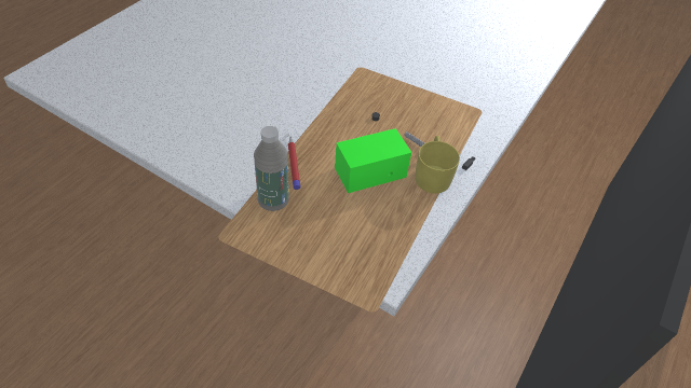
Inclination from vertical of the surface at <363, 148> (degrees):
90°
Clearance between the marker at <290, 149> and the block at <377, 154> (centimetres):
7.6cm
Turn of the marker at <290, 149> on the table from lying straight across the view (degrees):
81°
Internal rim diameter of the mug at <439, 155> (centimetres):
7.8cm
